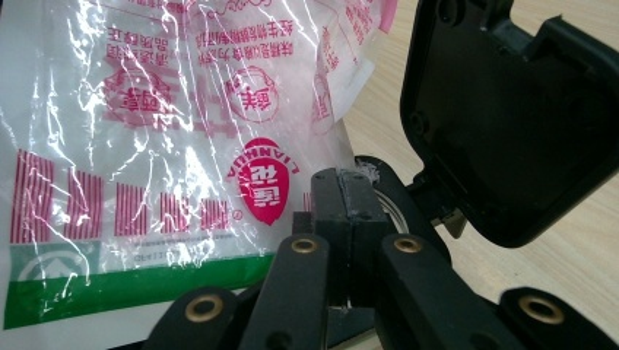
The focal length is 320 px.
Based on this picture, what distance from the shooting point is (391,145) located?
25.5cm

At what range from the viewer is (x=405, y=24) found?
337mm

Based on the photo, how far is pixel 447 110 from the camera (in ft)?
0.361

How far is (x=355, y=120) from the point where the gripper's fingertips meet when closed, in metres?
0.175

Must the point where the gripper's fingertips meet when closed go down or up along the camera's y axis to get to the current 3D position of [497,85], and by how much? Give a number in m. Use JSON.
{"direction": "up", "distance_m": 0.031}

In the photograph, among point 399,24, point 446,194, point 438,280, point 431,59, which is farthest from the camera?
point 399,24

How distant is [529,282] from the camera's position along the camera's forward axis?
185mm

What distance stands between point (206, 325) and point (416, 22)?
107 millimetres

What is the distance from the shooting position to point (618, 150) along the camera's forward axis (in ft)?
0.204

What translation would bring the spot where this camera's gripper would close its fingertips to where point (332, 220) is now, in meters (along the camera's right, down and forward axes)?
(-0.003, 0.005, -0.033)

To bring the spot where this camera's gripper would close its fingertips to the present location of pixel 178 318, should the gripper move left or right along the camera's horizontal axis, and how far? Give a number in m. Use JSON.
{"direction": "left", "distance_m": 0.031}

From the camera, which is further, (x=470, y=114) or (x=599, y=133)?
(x=470, y=114)

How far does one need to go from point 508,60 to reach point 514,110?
0.013 meters

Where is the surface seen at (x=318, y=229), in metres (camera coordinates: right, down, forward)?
(0.003, 0.014, 0.079)

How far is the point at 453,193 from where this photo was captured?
4.81 inches

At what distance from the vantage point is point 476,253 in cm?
19.9

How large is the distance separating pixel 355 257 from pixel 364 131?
200mm

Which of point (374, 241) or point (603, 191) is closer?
point (374, 241)

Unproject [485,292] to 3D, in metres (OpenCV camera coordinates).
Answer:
(0.104, 0.070, 0.186)

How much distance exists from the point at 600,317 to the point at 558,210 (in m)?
0.145

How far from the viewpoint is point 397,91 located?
0.286 meters

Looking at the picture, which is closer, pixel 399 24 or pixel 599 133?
pixel 599 133

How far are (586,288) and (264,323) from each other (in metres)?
0.212

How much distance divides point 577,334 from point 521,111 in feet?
0.173

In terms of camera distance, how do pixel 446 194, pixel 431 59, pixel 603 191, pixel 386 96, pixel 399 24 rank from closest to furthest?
pixel 431 59
pixel 446 194
pixel 603 191
pixel 386 96
pixel 399 24

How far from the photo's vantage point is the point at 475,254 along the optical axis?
0.652 feet

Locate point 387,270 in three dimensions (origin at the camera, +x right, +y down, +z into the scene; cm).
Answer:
(1.7, 2.1, 6.8)
